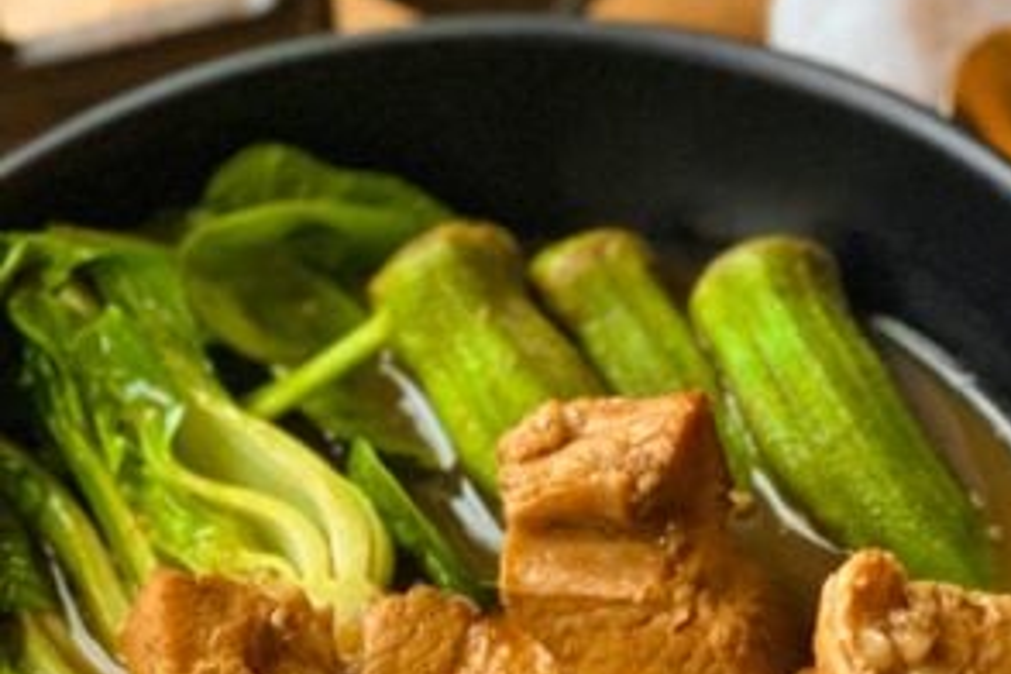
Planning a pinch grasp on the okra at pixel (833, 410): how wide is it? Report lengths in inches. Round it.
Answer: 1 inch
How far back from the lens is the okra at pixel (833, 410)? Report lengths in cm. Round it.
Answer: 57 centimeters
